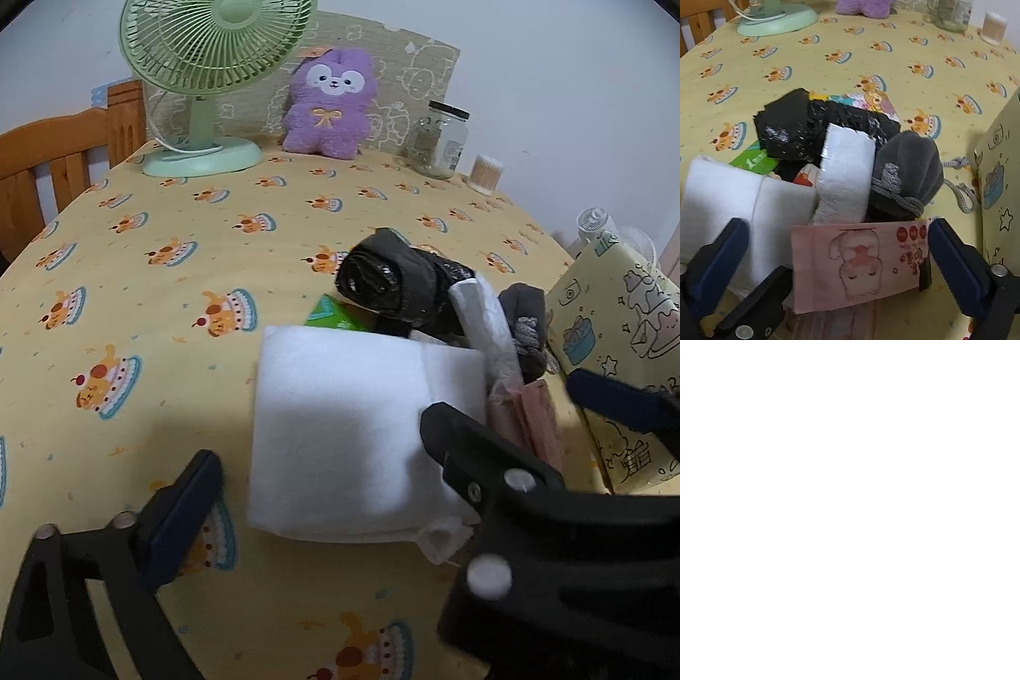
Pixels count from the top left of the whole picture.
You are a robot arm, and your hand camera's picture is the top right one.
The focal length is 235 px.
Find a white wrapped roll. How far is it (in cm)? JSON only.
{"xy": [846, 177], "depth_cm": 12.0}
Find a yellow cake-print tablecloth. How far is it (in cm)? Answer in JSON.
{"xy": [879, 55], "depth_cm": 31.2}
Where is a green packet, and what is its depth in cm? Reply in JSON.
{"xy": [754, 159], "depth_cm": 15.9}
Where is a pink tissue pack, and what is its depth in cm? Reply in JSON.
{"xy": [859, 261], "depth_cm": 9.8}
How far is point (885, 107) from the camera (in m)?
0.195
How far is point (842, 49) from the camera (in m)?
0.325
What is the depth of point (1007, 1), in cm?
39.1
